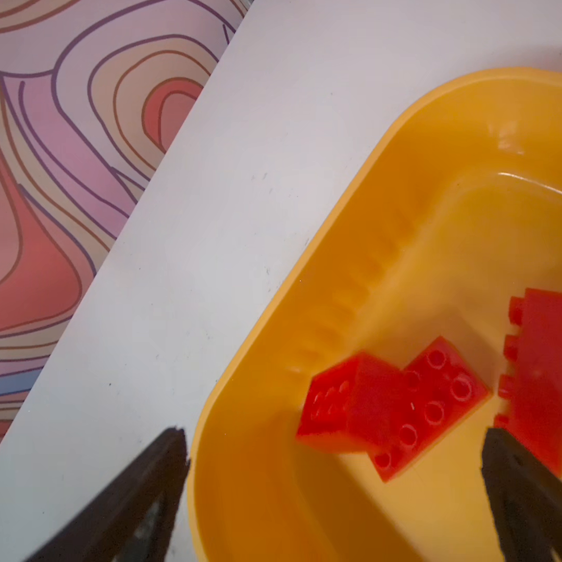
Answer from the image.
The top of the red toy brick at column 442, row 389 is 1 in above the table.
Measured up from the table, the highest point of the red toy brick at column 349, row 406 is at 2 in.
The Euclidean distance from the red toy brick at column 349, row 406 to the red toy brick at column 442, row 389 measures 2 in.
